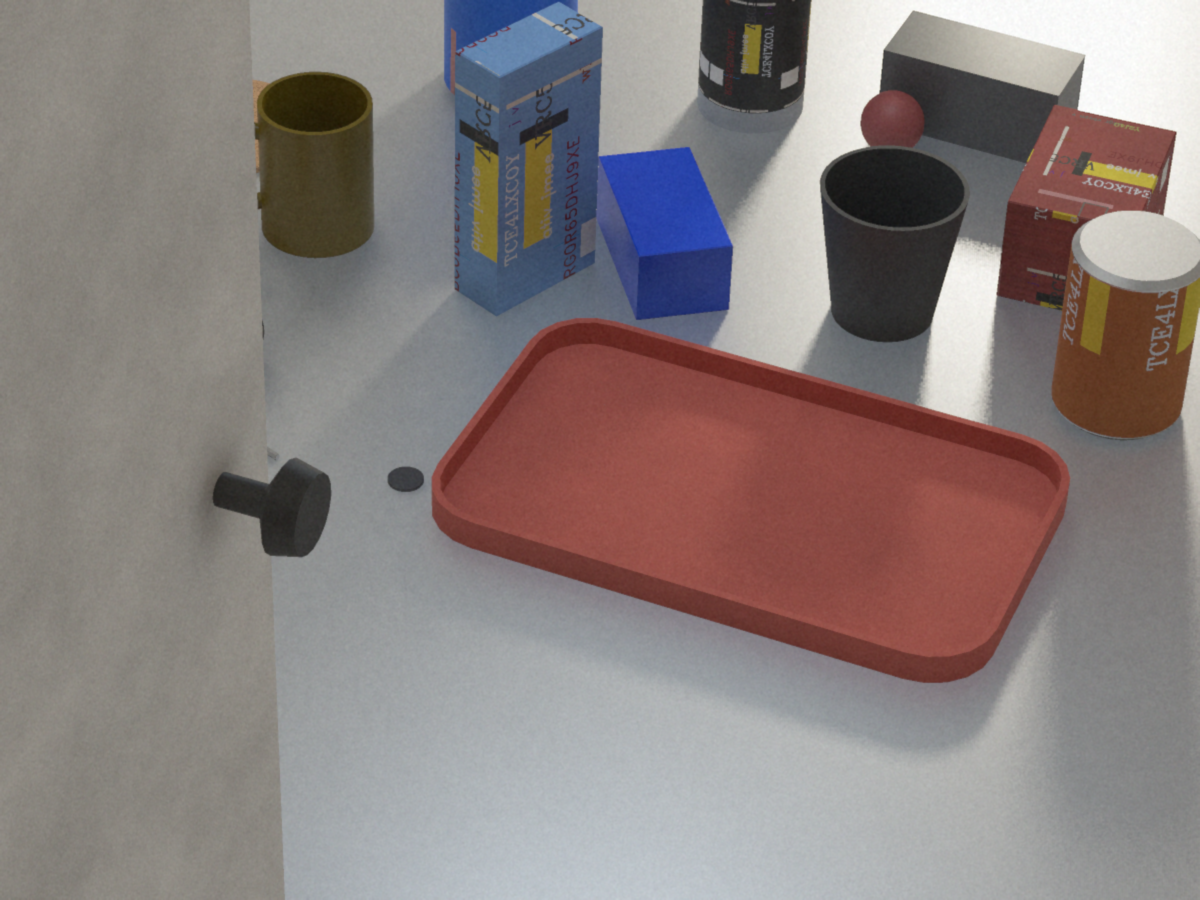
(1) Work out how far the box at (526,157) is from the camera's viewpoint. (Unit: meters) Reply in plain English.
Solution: Looks like 1.9 m.
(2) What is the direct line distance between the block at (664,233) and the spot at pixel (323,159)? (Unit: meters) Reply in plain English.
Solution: Roughly 0.2 m.
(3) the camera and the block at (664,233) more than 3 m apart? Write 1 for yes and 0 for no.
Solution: 0
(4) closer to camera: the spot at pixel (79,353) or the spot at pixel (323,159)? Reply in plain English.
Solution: The spot at pixel (79,353) is in front.
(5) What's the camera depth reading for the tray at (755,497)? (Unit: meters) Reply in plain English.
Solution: Depth: 1.9 m.
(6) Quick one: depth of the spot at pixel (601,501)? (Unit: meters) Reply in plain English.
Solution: 1.9 m, roughly.
